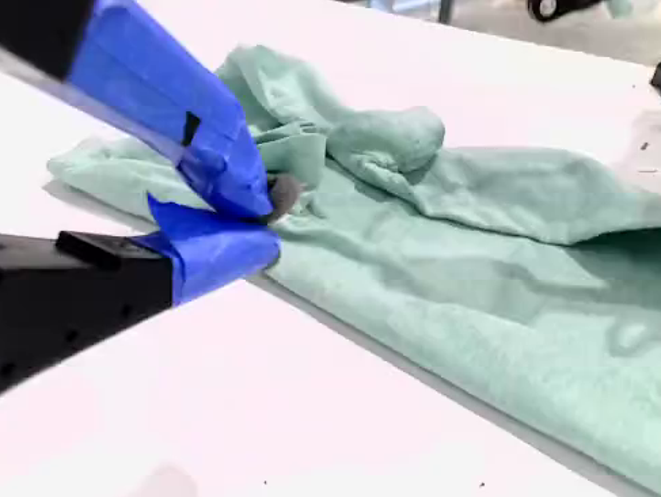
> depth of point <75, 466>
10.7 cm.
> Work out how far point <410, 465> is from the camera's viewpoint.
11.1 cm.
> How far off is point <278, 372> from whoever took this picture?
12.7 cm.
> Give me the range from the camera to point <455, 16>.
189.1 cm.
